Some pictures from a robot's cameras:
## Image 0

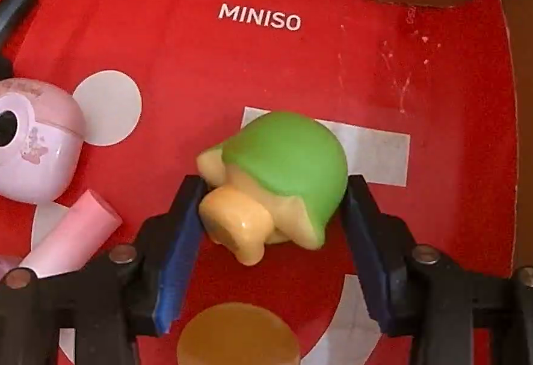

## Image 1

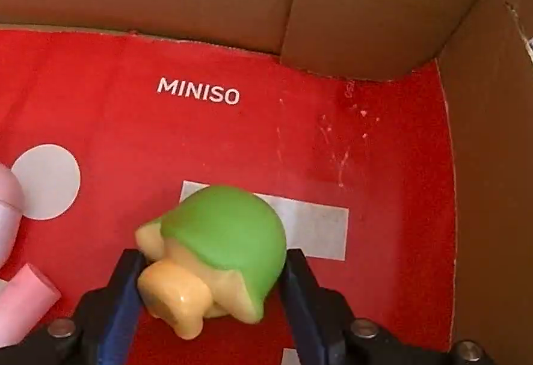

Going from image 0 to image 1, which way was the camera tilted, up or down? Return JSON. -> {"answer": "up"}
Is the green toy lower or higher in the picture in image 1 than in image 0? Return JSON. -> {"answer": "lower"}
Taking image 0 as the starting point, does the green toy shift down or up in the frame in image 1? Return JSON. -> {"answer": "down"}
